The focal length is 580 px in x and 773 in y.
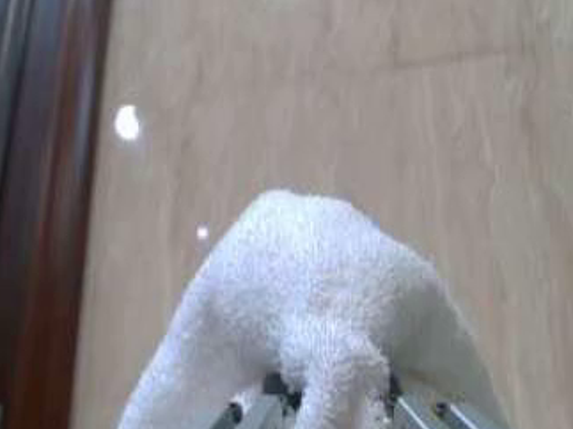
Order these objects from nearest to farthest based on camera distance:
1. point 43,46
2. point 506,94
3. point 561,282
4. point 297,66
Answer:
point 561,282, point 506,94, point 297,66, point 43,46

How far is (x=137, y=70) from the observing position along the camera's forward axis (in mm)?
636

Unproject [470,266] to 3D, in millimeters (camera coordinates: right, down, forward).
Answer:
(159, 34, 492)

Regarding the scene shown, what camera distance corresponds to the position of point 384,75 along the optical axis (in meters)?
0.571

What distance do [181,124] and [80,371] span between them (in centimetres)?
20.7

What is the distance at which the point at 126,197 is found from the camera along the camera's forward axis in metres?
0.583

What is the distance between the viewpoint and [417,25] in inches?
22.96

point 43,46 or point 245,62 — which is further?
point 43,46

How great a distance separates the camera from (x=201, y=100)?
0.606 meters

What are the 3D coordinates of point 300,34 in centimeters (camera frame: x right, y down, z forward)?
(1.5, -14.4, 60.9)

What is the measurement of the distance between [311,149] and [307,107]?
0.037 meters

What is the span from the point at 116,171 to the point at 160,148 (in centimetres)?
4.9

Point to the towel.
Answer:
[313, 298]

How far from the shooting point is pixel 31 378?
0.522 metres

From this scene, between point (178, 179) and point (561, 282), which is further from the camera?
point (178, 179)

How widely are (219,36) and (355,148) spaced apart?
189mm

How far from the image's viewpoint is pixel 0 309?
2.161 ft

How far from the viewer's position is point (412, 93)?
0.559 metres
